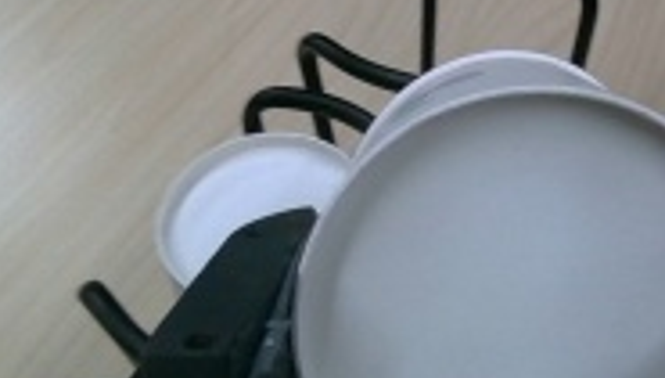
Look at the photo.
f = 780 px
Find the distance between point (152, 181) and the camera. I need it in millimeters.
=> I'd say 384 millimeters.
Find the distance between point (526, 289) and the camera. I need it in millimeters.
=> I'd say 82 millimeters.
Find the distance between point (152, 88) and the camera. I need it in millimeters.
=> I'd say 423 millimeters.
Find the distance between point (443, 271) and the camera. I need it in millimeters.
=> I'd say 83 millimeters.
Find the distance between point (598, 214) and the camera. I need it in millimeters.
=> I'd say 80 millimeters.
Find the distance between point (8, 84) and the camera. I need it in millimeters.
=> I'd say 434 millimeters.
